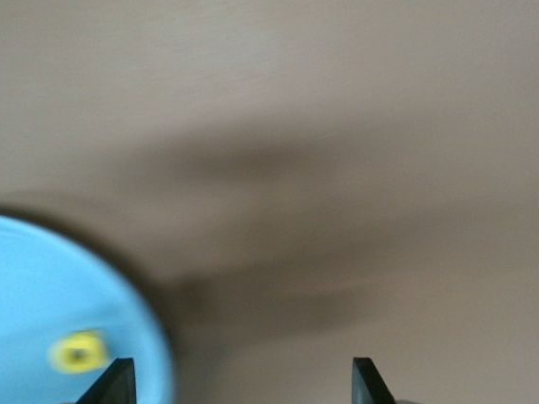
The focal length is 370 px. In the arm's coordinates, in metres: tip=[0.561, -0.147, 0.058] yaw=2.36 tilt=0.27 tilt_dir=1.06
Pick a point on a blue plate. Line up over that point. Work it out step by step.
Blue plate: at (17, 280)
Spot straight below the gripper: (243, 293)
Offset right in the picture: about -0.124 m
Offset up in the picture: about 0.019 m
Picture right, in the arm's axes = (cos(yaw), sin(yaw)) = (cos(2.36), sin(2.36)) = (-0.710, 0.704)
Picture up, in the arm's axes = (-sin(yaw), cos(yaw)) = (-0.704, -0.710)
Move = offset right * picture right + offset up * picture up = -0.124 * (-0.710, 0.704) + 0.019 * (-0.704, -0.710) = (0.075, -0.101) m
Goal = tip + move = (0.561, -0.147) + (0.075, -0.101) = (0.636, -0.248) m
Length of the move = sqrt(0.075^2 + (-0.101)^2) = 0.126 m
Lined up to begin with (within 0.02 m)? 0.126 >= 0.02, so no
